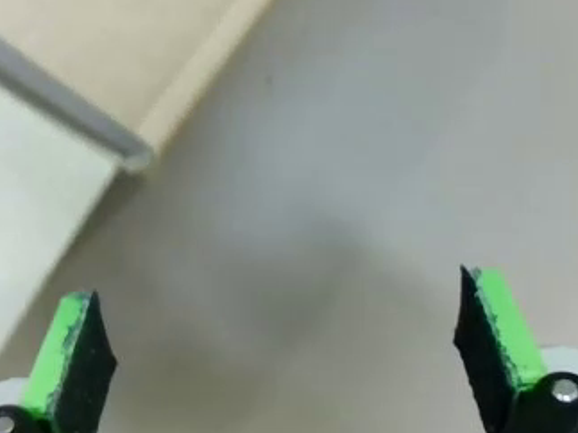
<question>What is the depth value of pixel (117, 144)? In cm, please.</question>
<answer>13.6cm or so.</answer>
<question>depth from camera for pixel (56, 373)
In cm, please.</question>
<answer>Looks like 11.5cm.</answer>
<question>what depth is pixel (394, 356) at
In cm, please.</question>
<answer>Its depth is about 25.9cm.</answer>
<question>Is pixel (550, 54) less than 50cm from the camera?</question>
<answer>yes</answer>
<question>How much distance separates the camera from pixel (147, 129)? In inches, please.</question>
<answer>Maybe 5.2in.</answer>
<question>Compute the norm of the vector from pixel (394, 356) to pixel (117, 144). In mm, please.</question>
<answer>164mm</answer>
